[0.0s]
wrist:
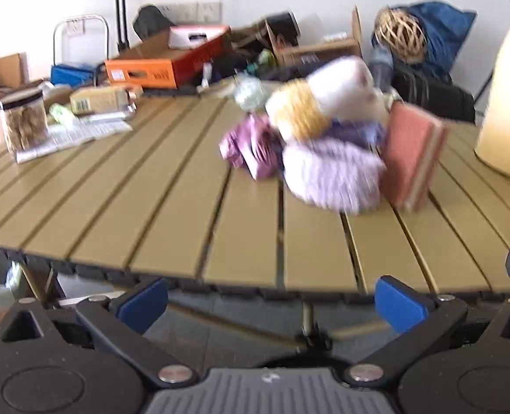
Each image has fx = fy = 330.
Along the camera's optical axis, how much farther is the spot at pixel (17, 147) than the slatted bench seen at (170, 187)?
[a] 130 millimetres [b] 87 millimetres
[b]
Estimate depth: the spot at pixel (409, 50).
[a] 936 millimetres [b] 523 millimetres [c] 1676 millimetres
[a]
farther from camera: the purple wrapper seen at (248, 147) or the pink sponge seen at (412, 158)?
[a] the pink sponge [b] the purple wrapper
[b]
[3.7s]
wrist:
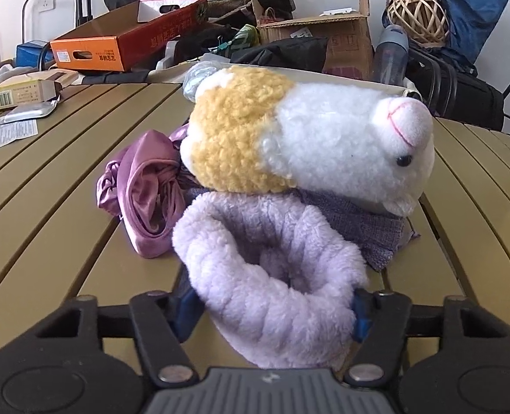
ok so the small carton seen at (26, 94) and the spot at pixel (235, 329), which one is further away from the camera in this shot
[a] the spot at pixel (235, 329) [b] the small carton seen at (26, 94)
[b]
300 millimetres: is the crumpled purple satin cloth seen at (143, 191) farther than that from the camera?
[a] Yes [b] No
[b]
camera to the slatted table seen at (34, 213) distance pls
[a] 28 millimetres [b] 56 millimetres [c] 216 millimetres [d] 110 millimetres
[c]
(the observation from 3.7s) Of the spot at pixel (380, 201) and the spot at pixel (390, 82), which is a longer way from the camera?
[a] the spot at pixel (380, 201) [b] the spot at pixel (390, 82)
[b]
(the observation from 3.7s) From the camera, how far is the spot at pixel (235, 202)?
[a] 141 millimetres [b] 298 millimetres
[a]
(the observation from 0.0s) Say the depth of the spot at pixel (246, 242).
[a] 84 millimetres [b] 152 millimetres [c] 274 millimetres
[c]
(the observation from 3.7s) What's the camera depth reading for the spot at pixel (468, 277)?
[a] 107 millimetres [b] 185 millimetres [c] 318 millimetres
[b]
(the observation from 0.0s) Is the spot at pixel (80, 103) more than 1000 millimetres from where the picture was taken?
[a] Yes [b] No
[b]
